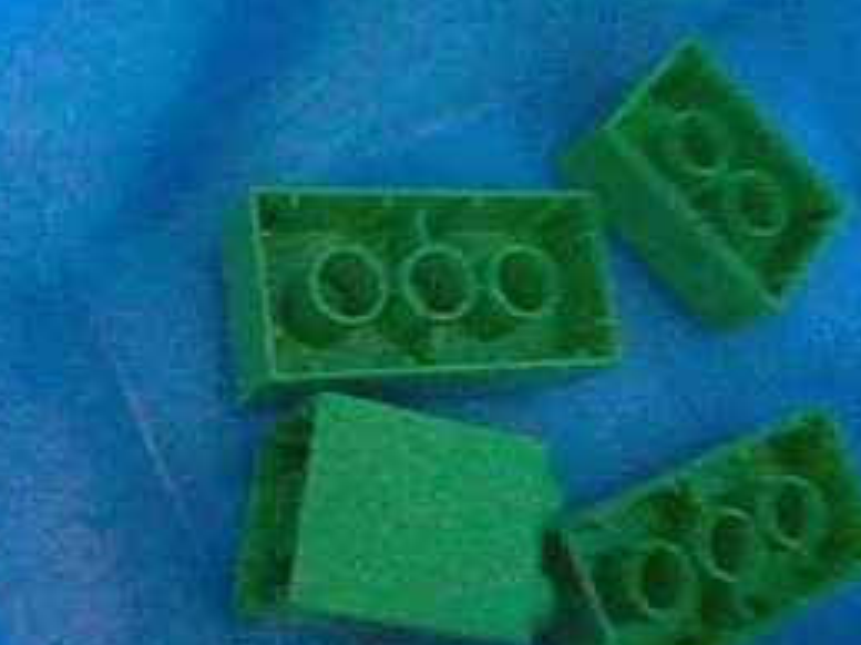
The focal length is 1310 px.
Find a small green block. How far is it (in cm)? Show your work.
Pixel: (726, 214)
Edges: (625, 100), (794, 284)
Apparent size = sqrt((794 - 625)**2 + (284 - 100)**2) = 250 px
Real size ~ 4.8 cm
Depth = focal length * real size / apparent size = 1310 * 4.8 / 250 = 25.2 cm
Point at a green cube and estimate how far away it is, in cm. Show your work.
Pixel: (393, 516)
Edges: (251, 501), (542, 532)
Apparent size = sqrt((542 - 251)**2 + (532 - 501)**2) = 293 px
Real size ~ 4.6 cm
Depth = focal length * real size / apparent size = 1310 * 4.6 / 293 = 20.6 cm
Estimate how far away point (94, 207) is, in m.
0.193
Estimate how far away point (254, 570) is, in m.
0.205
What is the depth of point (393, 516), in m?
0.191
